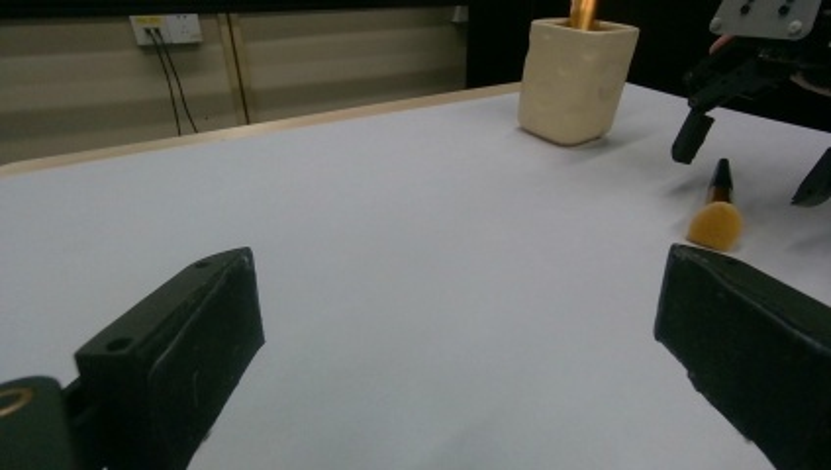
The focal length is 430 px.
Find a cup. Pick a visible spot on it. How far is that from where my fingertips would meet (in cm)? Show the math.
Where the fingertips would meet: at (452, 263), depth ≈ 11.4 cm
Cup: at (573, 83), depth ≈ 39.4 cm
Ahead = object depth - fingertip depth = 39.4 - 11.4 = 28.0 cm
Right of the fingertips ≈ 13.7 cm
Down from the fingertips ≈ -14.9 cm
Total distance = sqrt(ahead^2 + right^2 + down^2) = sqrt(28.0^2 + 13.7^2 + (-14.9)^2) = 34.5 cm
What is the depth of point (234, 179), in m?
0.35
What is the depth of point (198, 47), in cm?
127.0
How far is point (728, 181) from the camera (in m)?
0.35
